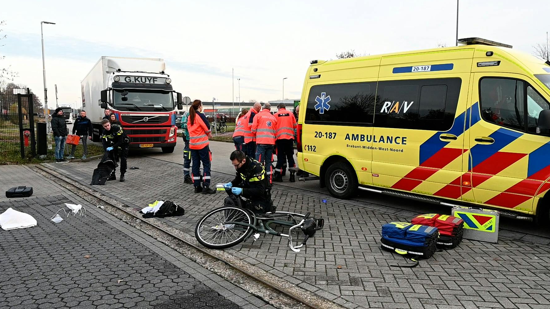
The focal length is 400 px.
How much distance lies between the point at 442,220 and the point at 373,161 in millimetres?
2190

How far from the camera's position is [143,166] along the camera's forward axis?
44.9 ft

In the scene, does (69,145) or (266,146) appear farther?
(69,145)

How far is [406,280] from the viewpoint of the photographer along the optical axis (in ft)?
14.5

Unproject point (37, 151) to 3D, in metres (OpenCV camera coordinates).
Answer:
(-9.39, -0.11, 15.90)

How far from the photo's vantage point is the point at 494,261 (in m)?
5.01

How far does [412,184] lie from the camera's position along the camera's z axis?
23.3 ft

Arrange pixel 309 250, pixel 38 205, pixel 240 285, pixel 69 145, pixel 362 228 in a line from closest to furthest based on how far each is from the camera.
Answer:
pixel 240 285
pixel 309 250
pixel 362 228
pixel 38 205
pixel 69 145

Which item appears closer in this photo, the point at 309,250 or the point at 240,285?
the point at 240,285

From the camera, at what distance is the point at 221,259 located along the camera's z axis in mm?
5079

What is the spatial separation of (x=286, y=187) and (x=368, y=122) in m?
3.10

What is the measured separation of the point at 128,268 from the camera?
484 cm

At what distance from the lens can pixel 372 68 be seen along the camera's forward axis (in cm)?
767

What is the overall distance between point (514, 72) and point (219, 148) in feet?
49.5

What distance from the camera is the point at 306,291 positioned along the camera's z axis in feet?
13.7

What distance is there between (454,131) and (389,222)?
1811 mm

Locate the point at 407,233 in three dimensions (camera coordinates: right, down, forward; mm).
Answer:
(1694, 1011, 5154)

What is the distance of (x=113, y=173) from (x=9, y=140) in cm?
798

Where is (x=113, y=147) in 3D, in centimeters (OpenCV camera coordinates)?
(-434, -17, 1081)

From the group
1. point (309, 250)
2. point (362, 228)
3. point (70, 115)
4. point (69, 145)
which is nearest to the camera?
point (309, 250)

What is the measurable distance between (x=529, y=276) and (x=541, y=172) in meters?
1.71

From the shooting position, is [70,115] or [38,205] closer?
[38,205]

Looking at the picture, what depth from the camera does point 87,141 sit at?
23.9 m
